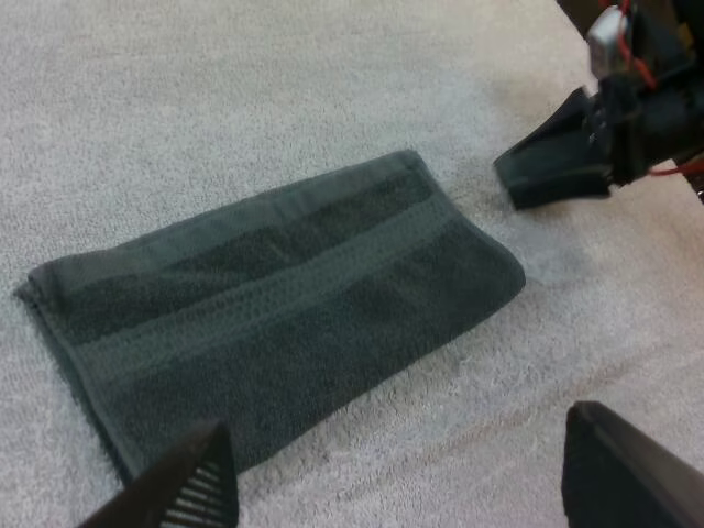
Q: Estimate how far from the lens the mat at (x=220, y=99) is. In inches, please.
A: 17.2 in
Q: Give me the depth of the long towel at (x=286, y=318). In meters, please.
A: 0.377 m
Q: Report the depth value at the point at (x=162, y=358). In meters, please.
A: 0.336 m
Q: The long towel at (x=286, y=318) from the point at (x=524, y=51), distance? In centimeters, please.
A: 38.6 cm
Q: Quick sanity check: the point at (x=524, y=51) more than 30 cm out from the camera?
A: Yes
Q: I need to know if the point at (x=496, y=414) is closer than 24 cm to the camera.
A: No
